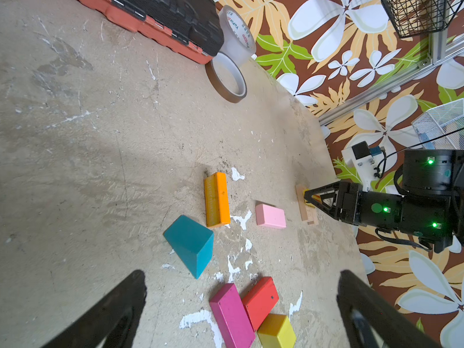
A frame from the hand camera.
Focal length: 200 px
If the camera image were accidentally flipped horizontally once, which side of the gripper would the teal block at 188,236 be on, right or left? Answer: Right
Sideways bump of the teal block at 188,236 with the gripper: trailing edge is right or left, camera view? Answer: Right
